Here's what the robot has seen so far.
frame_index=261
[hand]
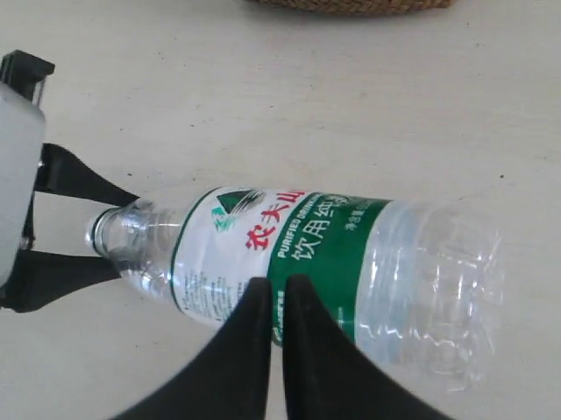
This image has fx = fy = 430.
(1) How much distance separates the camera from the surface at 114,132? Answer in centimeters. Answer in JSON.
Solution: {"value_cm": 34.5}
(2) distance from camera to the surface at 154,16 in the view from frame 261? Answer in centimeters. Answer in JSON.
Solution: {"value_cm": 37.7}
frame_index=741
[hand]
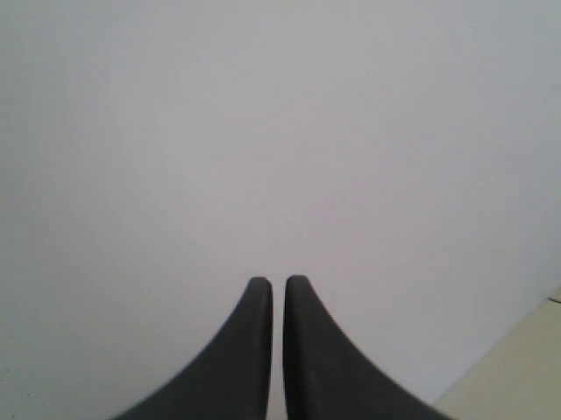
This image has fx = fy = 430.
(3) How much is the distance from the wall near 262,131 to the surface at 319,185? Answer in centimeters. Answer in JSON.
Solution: {"value_cm": 11.0}
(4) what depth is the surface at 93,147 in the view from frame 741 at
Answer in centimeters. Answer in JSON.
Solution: {"value_cm": 51.5}
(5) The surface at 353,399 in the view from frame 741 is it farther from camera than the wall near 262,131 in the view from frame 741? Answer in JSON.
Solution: {"value": false}
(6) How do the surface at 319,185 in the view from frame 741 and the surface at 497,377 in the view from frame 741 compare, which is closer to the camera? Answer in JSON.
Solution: {"value": "surface at 319,185 in the view from frame 741"}
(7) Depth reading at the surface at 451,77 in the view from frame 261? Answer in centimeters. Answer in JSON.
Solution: {"value_cm": 25.4}
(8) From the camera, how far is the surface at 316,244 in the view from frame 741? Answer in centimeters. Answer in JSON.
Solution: {"value_cm": 60.9}
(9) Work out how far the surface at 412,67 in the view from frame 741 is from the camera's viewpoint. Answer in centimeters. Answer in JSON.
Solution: {"value_cm": 59.5}
